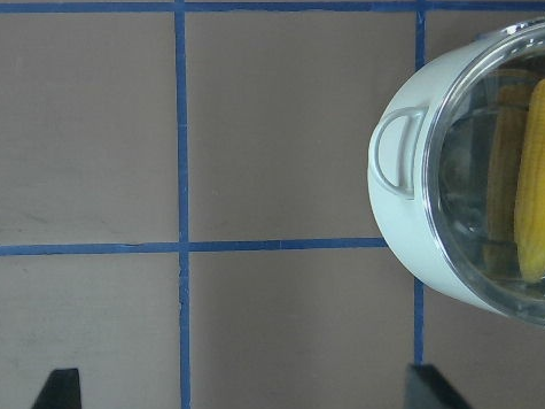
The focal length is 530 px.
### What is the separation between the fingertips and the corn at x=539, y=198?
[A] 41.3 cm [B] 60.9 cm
A

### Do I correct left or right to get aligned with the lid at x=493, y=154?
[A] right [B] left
A

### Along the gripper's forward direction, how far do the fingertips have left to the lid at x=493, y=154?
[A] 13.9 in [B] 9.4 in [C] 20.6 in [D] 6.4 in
A

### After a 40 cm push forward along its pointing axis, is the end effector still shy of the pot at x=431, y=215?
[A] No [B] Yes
A

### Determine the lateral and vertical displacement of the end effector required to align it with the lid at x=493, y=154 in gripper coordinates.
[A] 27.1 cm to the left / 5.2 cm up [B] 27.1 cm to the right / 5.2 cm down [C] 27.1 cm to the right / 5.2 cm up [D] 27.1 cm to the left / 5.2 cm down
C

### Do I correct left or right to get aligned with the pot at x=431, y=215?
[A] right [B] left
A

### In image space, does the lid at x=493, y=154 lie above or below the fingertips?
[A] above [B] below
A

